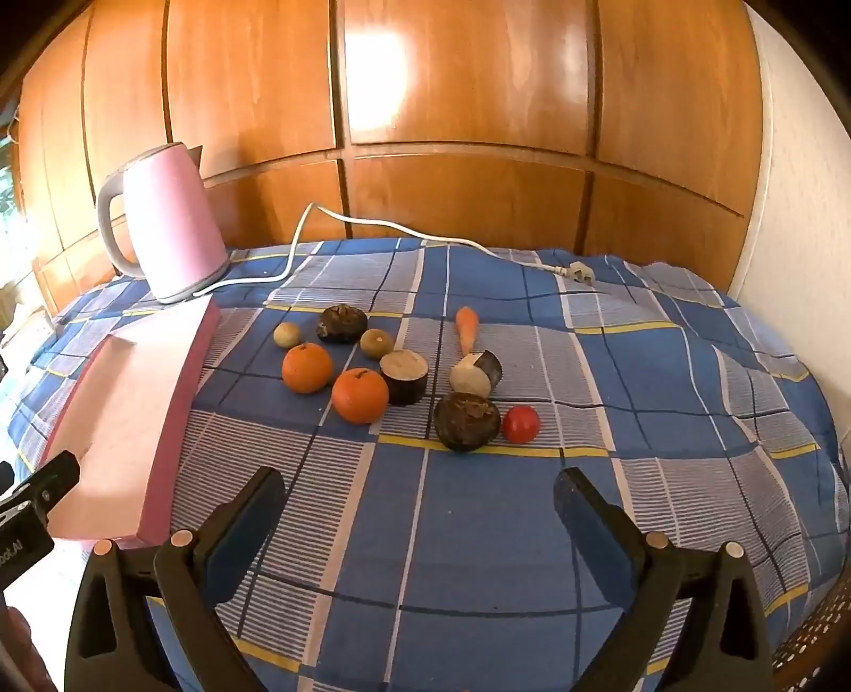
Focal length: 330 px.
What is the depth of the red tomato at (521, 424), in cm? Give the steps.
Real span ≈ 2.5 cm
Opposite edges: (521, 405), (521, 443)
Apparent span = 443 - 405 = 38 px
Distance = focal length · real span / apparent span = 330 · 2.5 / 38 = 21.7 cm
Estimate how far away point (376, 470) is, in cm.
20.0
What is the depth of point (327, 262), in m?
0.443
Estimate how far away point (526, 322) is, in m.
0.324
